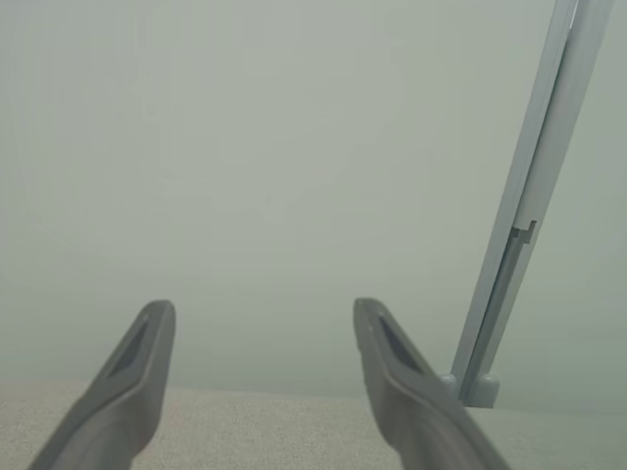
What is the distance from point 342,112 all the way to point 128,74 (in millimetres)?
273

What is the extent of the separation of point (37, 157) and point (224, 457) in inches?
18.31

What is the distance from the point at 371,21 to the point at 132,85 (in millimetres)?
305

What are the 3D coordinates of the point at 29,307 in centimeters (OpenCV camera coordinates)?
(-40.9, 10.3, 60.7)

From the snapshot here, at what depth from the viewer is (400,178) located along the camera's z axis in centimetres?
64.3

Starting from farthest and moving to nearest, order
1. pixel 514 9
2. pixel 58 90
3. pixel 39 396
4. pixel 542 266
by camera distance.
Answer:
pixel 542 266 → pixel 514 9 → pixel 58 90 → pixel 39 396

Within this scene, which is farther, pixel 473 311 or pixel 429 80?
pixel 473 311

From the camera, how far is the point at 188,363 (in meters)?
0.67

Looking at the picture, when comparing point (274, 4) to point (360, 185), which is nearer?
point (274, 4)

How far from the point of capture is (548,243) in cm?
70.4

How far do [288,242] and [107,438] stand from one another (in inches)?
22.77

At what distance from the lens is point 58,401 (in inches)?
14.18

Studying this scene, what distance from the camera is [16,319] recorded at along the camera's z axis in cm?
60.8

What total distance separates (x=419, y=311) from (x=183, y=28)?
509mm

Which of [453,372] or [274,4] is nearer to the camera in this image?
[274,4]

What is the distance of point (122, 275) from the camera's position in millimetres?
617

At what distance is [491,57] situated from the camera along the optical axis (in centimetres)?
61.9

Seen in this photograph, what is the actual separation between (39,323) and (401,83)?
605mm

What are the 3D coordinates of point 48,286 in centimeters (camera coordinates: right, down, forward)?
(-37.6, 7.1, 60.3)

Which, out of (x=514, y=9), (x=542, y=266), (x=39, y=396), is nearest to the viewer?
(x=39, y=396)

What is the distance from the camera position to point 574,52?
0.64 meters

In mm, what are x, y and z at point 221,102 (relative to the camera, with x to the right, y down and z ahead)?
(-117, -168, 582)

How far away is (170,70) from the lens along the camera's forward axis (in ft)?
1.85
